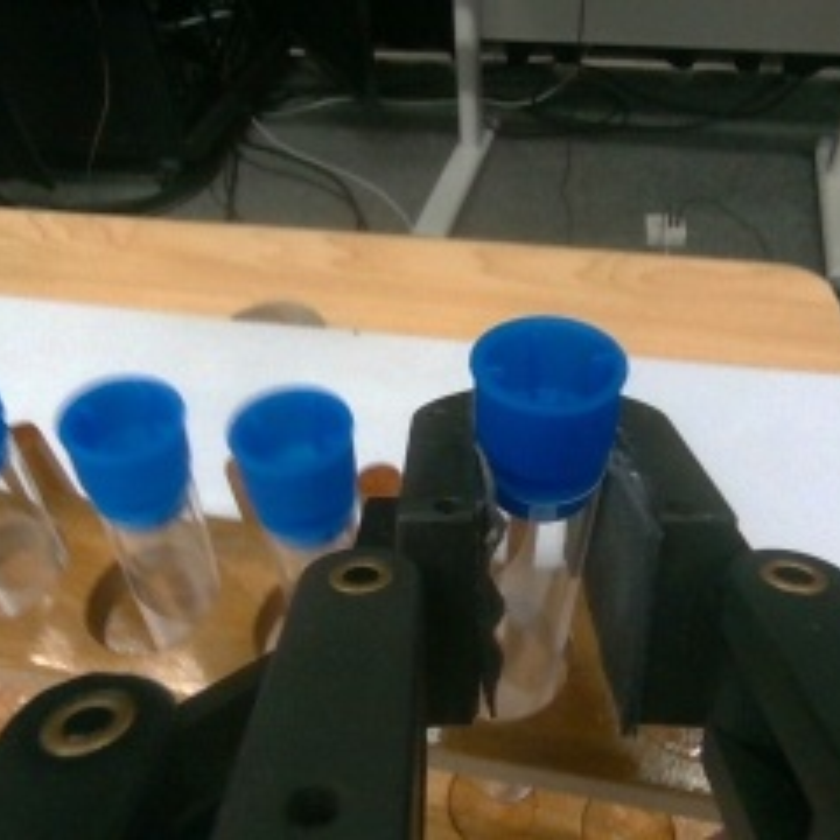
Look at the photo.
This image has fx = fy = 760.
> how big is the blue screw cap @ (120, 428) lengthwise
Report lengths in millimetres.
21 mm
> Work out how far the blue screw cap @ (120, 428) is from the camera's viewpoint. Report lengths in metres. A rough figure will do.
0.10 m
